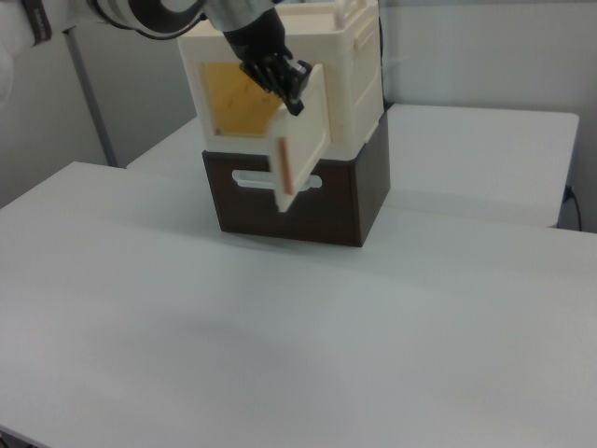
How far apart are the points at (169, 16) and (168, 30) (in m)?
0.023
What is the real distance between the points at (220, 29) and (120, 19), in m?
0.129
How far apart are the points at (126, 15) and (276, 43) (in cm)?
20.2
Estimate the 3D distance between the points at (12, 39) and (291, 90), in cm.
35.6
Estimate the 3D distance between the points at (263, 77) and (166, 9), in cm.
22.6
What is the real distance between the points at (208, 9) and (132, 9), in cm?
11.9
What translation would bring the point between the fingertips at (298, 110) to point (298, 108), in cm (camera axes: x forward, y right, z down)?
-1.9, 0.1, 0.1
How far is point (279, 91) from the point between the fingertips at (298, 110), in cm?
5.0
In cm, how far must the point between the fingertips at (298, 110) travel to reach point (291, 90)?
6.8
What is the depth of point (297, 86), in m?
0.779
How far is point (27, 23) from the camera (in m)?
0.613
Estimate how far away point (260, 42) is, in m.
0.727
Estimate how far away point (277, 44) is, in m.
0.741
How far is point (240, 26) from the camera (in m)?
0.700
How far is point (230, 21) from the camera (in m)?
0.695
